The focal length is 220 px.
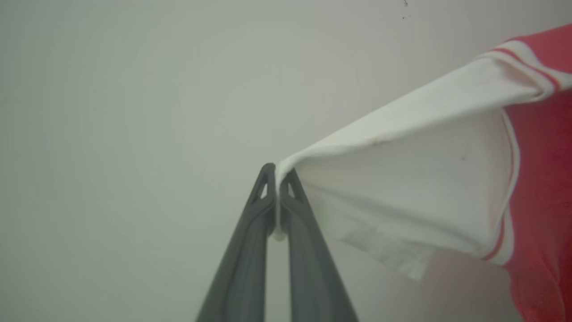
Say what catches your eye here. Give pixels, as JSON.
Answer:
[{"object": "garment", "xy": [428, 187]}]

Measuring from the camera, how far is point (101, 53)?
32.2 centimetres
